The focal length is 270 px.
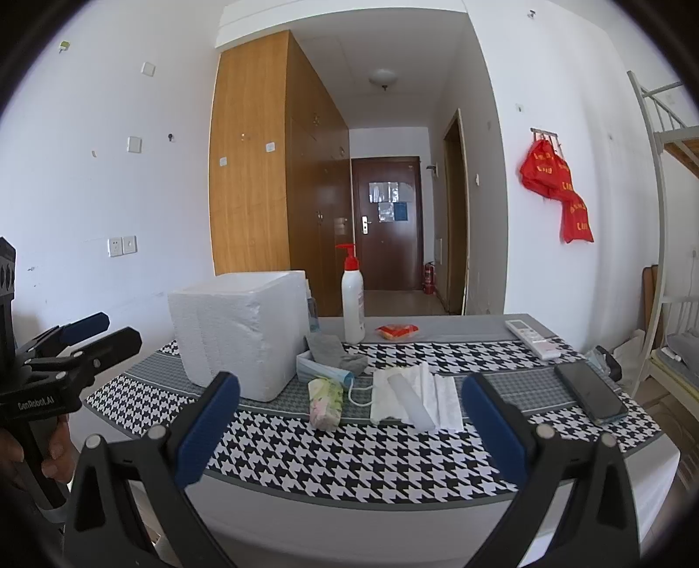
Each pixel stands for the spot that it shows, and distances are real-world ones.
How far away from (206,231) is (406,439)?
1771mm

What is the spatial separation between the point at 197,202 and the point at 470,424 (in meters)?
1.811

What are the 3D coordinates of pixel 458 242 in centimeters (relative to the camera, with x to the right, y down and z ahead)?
(117.7, -59.4, 270.9)

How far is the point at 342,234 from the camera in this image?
3.215 meters

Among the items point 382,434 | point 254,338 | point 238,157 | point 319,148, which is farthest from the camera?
point 319,148

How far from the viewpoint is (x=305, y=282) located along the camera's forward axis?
0.469 metres

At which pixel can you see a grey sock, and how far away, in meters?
(334, 352), 0.449 meters

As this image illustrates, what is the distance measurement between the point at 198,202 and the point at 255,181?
1.351ft

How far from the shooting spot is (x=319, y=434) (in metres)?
0.291

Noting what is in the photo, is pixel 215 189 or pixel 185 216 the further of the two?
pixel 215 189

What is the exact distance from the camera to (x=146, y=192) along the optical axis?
102.4 cm

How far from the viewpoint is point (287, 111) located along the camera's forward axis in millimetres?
1380

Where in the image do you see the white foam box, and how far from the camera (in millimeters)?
(238,334), 327 millimeters

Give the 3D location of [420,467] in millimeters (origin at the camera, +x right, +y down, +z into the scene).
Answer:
(73, 174, 229)

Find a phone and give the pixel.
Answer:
(590,393)

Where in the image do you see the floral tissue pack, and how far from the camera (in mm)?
(326, 404), 304 mm

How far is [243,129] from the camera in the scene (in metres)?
1.412

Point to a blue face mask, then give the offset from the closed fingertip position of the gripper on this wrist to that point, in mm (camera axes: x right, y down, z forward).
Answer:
(326, 375), offset (-35, 71, 232)

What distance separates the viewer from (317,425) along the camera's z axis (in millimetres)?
290

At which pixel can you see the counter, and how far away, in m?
(393, 472), 0.226 m

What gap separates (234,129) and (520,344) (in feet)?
6.291

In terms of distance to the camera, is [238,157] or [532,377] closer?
[532,377]

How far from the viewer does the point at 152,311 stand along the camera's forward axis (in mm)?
1137
